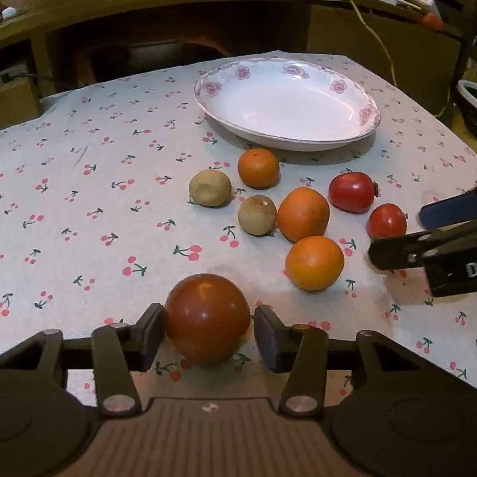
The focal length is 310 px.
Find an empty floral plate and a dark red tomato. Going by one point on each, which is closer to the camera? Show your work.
Empty floral plate: at (290, 71), depth ≈ 32.2 cm
Dark red tomato: at (207, 319), depth ≈ 12.5 cm
Comparison: 12.5 < 32.2
Closer: dark red tomato
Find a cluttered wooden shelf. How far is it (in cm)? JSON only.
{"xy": [166, 0], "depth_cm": 31.1}
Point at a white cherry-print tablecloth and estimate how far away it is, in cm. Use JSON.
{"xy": [61, 200], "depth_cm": 23.0}
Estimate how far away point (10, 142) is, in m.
0.29
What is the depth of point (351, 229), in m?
0.20
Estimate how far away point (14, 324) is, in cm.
16.1
